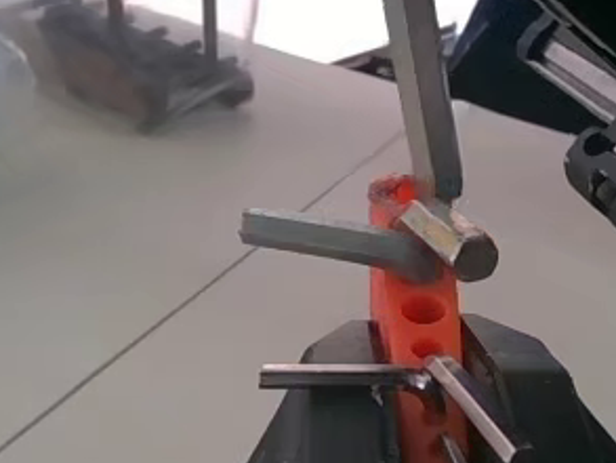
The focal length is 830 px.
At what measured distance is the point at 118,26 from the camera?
0.51 meters

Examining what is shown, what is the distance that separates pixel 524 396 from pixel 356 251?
23 mm

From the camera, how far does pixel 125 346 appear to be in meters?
0.35

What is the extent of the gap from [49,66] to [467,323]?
1.639 ft

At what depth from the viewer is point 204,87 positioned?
564 mm

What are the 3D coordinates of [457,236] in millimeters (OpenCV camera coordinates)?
(15, 1, 81)

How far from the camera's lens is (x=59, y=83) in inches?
21.45

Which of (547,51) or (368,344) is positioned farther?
(547,51)

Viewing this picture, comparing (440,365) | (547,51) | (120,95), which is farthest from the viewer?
(120,95)

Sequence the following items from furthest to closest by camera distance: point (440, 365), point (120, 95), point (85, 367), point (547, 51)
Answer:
point (120, 95) → point (85, 367) → point (547, 51) → point (440, 365)

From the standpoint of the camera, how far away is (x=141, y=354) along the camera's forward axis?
0.34 metres

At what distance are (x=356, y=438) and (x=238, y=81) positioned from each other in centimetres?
53.4

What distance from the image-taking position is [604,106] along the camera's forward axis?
0.12 metres

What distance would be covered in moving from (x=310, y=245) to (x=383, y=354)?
0.01m

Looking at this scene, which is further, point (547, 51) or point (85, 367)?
point (85, 367)

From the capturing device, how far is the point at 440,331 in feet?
0.28

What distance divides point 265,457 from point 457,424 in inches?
0.75

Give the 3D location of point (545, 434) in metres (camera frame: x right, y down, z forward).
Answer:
(0.020, 0.018, 0.070)

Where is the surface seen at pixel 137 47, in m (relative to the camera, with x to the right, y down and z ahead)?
(-0.103, -0.111, 0.513)

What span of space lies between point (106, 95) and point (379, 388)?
484 mm

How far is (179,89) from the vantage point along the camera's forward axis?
1.788 feet

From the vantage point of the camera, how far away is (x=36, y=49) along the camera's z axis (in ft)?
1.77
